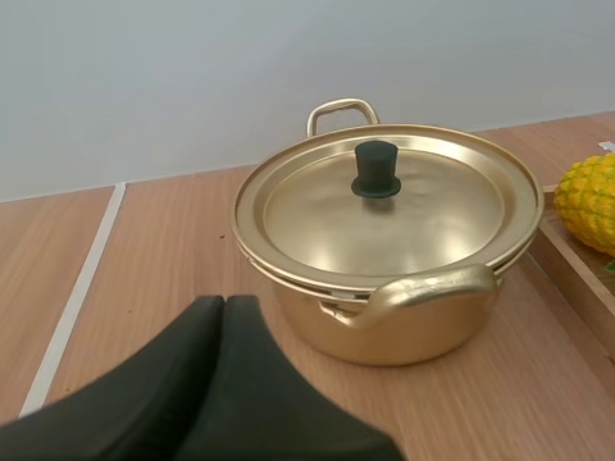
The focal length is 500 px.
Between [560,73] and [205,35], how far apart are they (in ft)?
1.089

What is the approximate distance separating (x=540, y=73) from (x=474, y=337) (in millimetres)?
303

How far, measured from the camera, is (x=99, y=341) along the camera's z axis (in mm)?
315

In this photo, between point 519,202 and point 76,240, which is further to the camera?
point 76,240

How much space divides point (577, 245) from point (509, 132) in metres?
0.191

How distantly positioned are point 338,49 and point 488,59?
14.0 centimetres

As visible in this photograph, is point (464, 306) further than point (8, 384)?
No

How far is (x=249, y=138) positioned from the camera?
1.569 ft

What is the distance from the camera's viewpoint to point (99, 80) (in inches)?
16.90

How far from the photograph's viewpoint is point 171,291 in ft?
1.140

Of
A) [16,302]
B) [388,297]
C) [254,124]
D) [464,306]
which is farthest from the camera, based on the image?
[254,124]

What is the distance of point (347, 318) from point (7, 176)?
0.405 meters

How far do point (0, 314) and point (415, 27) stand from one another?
0.403 m

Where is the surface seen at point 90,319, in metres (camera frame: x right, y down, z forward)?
(-0.146, 0.060, 0.332)

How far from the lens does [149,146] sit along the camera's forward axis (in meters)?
0.472

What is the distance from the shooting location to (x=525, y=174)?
0.927 feet

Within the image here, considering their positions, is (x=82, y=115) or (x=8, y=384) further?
(x=82, y=115)

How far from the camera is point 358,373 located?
277mm

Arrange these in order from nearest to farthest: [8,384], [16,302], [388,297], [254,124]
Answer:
[388,297]
[8,384]
[16,302]
[254,124]

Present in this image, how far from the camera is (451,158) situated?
320mm

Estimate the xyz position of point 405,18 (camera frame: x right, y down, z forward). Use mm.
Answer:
(85, -185, 427)

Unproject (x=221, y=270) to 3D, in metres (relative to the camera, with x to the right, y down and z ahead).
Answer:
(-0.063, 0.029, 0.361)

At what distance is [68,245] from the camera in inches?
16.15
